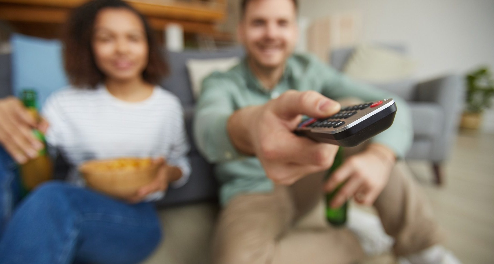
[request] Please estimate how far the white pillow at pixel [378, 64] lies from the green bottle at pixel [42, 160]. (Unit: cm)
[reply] 175.3 cm
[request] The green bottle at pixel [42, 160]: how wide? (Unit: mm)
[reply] 68 mm
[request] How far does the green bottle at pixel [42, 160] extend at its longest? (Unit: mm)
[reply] 208 mm
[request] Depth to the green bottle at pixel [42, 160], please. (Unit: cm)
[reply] 64.6 cm
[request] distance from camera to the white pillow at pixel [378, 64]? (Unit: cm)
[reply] 178.4 cm
